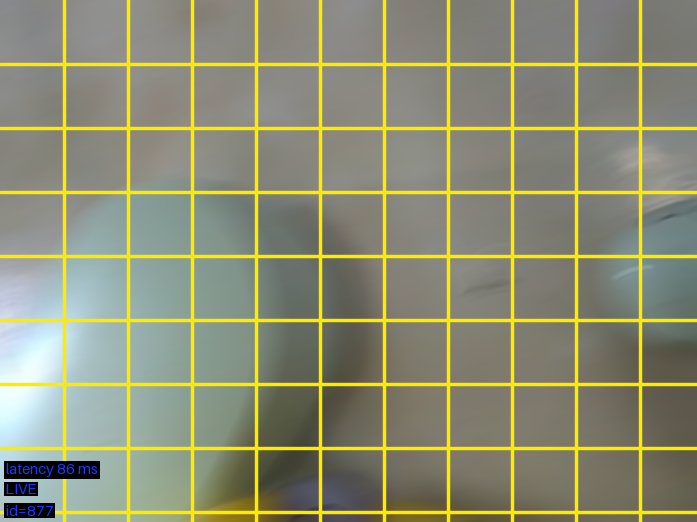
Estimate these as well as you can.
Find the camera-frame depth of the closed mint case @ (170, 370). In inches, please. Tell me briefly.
The closed mint case @ (170, 370) sits about 3.4 in away.

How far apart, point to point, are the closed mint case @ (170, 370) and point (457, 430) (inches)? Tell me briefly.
It comes to 1.5 in.

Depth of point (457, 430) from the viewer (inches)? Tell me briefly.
Point (457, 430) sits about 3.8 in away.

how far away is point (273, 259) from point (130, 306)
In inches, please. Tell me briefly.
~0.8 in

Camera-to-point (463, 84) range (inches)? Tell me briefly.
3.9 in.

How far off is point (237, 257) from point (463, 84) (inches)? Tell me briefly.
Somewhere around 1.6 in.

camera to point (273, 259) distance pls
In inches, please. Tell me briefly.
Close to 3.4 in.

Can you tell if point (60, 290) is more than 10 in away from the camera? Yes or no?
No.

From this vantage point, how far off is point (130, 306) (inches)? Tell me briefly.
3.6 in, roughly.

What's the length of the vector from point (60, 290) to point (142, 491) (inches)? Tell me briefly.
The distance is about 1.2 in.

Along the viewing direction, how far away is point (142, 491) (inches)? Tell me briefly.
Somewhere near 3.5 in.

